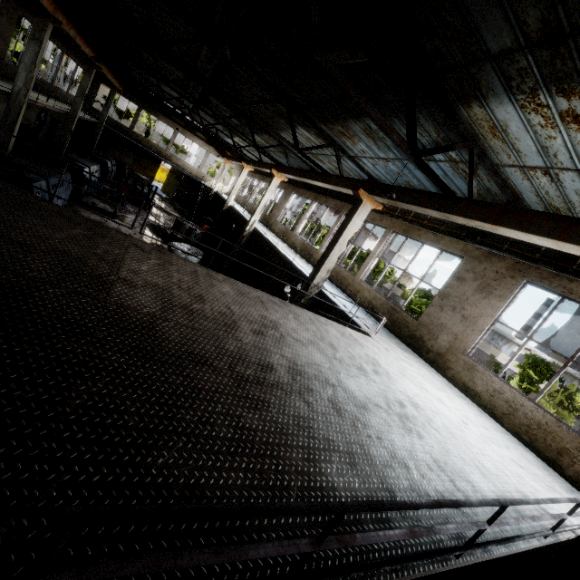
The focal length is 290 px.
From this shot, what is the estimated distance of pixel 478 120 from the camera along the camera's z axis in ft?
20.7

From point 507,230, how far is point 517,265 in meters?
3.12

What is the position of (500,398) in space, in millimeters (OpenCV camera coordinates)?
(5458, 2805, 7512)

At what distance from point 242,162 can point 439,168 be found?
20.2m

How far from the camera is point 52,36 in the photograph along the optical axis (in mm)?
19812

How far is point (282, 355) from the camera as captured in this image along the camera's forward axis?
13.3 ft

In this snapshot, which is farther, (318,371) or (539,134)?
(539,134)

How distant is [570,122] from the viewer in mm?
5043

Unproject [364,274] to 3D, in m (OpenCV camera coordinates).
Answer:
(3.43, -0.73, 13.30)

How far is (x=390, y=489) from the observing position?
2.72 meters

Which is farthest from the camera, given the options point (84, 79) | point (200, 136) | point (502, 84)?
point (200, 136)

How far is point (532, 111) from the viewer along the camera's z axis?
209 inches

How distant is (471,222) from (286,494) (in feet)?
23.1

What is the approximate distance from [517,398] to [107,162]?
1229 inches

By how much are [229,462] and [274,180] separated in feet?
60.7

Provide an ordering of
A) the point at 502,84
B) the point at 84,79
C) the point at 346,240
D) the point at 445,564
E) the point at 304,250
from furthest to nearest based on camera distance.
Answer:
the point at 84,79 → the point at 304,250 → the point at 346,240 → the point at 502,84 → the point at 445,564

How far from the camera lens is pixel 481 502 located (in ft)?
6.66

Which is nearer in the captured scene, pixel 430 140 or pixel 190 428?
pixel 190 428

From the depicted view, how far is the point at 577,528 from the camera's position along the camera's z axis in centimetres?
395

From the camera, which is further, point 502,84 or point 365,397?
point 502,84

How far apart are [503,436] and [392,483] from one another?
18.1ft

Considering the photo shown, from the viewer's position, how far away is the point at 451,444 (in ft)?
14.8

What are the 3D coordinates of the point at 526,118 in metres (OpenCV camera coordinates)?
(4.49, -3.27, 5.52)
